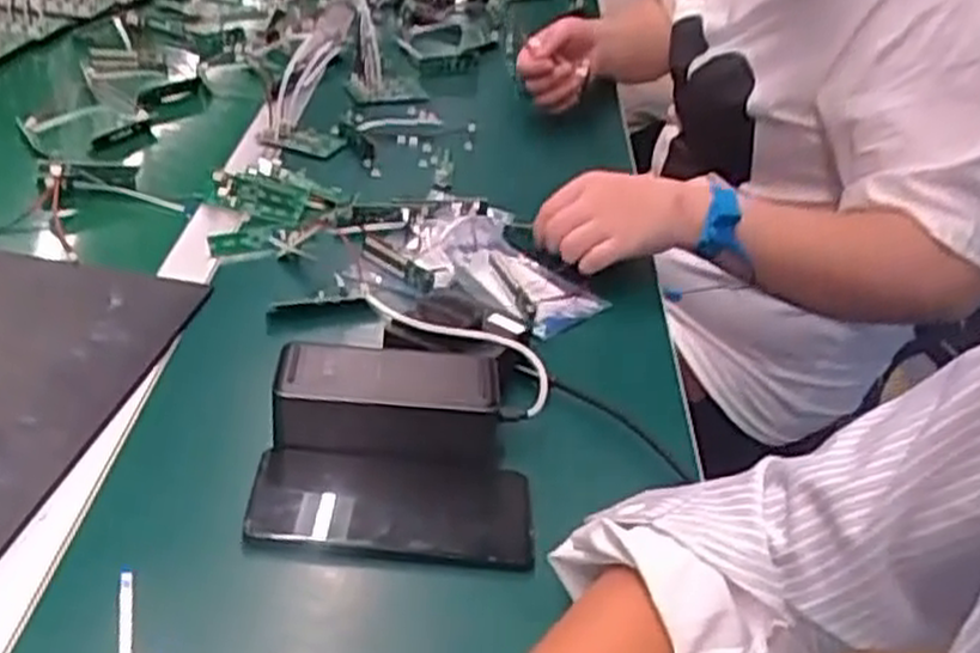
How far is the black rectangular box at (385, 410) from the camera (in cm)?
56.3
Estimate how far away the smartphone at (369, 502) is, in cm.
52.9
